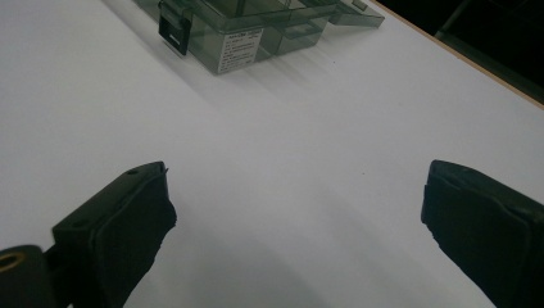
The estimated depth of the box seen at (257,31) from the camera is 0.184 m.
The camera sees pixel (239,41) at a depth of 0.180 m.
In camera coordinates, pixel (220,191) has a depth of 0.135 m.
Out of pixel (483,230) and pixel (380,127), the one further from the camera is pixel (380,127).
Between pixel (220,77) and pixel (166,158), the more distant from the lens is pixel (220,77).
